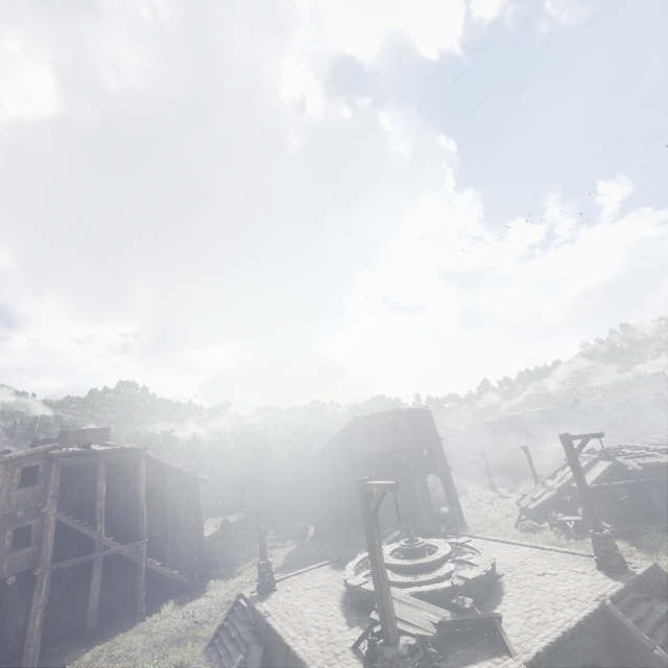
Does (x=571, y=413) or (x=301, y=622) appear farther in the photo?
(x=571, y=413)

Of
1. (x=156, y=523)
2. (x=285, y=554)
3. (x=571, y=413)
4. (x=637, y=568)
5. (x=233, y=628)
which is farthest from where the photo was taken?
(x=571, y=413)

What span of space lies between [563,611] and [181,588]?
22.8 m

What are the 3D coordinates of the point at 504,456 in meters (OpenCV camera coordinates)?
(31.85, 22.89, 62.34)

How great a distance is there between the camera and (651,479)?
19.6 metres

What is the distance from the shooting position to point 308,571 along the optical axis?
17.2 metres

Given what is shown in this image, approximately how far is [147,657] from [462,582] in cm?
1377

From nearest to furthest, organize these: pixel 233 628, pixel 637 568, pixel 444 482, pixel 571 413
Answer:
pixel 637 568
pixel 233 628
pixel 444 482
pixel 571 413

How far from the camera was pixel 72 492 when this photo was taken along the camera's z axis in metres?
20.1

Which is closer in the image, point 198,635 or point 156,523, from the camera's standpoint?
point 198,635

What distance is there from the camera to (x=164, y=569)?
2055 centimetres

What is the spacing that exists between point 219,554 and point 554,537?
24441 millimetres

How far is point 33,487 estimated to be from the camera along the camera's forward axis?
1736 cm

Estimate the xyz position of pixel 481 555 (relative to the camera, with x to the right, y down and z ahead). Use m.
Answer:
(6.05, 9.08, 13.67)

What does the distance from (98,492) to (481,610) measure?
20.3 meters

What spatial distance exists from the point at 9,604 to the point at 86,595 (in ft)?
11.2

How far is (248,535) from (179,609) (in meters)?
14.1

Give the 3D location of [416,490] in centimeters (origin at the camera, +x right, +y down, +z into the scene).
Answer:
(523, 983, 2105)

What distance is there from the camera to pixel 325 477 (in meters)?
33.2

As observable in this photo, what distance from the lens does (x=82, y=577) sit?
62.4 feet

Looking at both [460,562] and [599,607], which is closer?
[599,607]

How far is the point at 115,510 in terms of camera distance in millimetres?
21438

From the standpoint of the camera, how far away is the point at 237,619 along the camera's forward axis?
14.5m
